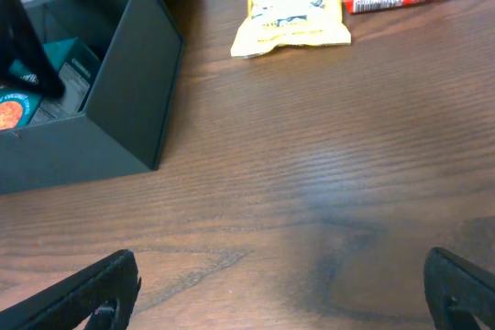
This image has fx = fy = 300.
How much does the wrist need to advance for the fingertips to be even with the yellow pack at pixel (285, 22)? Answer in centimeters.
23.4 centimeters.
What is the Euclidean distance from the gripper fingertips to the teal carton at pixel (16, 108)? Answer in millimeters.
It's 317 millimeters.
